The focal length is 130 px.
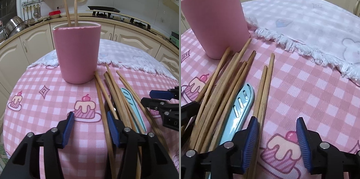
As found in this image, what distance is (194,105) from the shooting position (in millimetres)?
130

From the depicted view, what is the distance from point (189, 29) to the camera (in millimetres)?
261

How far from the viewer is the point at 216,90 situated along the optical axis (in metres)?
0.142

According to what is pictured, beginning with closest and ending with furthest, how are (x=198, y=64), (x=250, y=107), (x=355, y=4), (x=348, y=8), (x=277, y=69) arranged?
(x=250, y=107) → (x=277, y=69) → (x=198, y=64) → (x=355, y=4) → (x=348, y=8)

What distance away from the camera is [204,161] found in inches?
2.57

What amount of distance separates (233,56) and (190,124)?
0.112 meters

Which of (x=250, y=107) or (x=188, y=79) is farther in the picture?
(x=188, y=79)

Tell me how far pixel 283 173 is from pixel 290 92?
3.40 inches

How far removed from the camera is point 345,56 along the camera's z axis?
158 millimetres

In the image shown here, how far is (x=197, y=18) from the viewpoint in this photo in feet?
0.398

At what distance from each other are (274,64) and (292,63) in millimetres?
23

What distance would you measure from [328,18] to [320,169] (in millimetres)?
249

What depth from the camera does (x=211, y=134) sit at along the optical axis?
0.404ft

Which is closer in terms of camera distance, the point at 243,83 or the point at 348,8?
the point at 243,83

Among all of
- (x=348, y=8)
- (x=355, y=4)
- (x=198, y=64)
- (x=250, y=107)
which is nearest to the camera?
(x=250, y=107)

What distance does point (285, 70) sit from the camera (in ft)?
0.528

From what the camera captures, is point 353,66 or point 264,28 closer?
point 353,66

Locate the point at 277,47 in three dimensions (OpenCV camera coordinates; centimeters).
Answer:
(0.9, -6.1, 18.3)

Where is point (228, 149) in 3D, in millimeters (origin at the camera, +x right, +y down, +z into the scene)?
(-27, 38, 75)

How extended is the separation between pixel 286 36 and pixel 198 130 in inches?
6.85

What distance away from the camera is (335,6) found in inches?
9.09

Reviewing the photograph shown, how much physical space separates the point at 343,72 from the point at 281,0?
0.233 meters

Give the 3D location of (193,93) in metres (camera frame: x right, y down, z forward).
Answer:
(-0.109, 0.006, 0.162)
